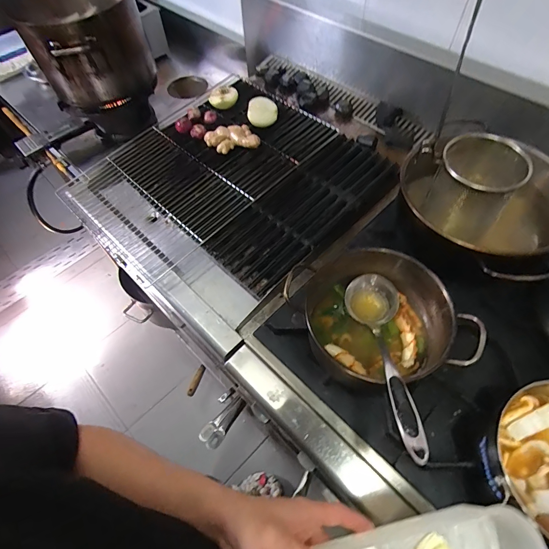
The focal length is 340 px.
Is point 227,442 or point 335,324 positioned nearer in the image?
point 335,324

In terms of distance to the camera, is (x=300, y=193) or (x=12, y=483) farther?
(x=12, y=483)

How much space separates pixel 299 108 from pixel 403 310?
0.64 m

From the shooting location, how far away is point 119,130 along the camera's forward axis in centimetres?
114.2

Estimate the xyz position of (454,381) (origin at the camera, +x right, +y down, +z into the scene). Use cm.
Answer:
(29.7, 17.7, 55.6)

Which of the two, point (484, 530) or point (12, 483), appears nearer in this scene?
point (484, 530)

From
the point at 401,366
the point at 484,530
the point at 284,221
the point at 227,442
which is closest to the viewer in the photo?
the point at 484,530

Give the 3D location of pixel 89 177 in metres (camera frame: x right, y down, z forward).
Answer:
(-0.481, -0.251, 0.876)

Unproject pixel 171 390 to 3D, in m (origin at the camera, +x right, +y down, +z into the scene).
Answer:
(-0.434, 0.487, 1.413)

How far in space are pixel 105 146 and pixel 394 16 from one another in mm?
984

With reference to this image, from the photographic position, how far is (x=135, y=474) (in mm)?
348

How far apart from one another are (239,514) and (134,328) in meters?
1.32

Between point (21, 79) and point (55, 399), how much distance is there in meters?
1.36

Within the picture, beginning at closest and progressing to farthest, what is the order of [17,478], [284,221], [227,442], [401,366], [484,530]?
[484,530], [401,366], [284,221], [227,442], [17,478]

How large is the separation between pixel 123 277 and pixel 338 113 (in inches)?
33.02

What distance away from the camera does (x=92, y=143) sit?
1169 mm

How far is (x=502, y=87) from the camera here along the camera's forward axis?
71.2 centimetres

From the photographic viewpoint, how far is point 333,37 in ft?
3.04

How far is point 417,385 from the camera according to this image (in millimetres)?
559

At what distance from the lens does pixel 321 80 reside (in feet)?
3.23

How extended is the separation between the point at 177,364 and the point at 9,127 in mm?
1707

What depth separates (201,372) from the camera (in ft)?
4.33

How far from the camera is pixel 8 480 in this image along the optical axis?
1462 millimetres
